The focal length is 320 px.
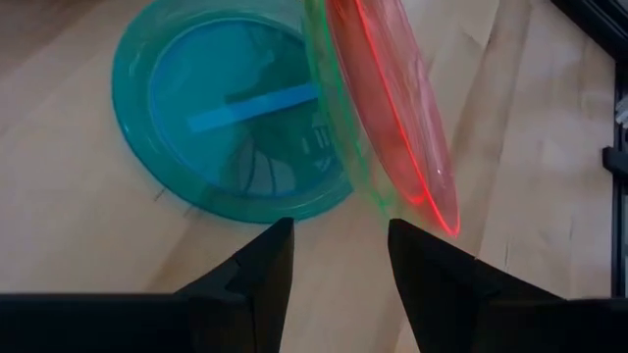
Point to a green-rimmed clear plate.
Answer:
(329, 118)

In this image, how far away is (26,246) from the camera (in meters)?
0.135

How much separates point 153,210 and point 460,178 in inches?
8.43

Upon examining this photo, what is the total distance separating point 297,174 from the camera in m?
0.193

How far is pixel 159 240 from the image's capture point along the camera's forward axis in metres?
0.156

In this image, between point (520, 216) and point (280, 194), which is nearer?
point (280, 194)

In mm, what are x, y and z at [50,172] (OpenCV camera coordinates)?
(-124, -4, 146)

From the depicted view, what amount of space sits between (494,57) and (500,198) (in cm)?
14.8

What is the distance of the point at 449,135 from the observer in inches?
10.08

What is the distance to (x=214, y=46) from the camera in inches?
7.59

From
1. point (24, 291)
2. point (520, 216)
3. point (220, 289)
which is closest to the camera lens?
point (220, 289)

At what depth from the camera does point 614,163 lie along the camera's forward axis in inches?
13.09

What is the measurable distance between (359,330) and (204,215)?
0.109 m

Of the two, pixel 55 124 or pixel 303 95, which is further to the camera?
pixel 303 95

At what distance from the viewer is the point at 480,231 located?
24.0 cm

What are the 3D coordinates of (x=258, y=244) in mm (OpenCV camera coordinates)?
(-15, 17, 82)

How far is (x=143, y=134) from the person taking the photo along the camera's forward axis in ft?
0.538

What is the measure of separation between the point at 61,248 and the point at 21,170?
0.132ft
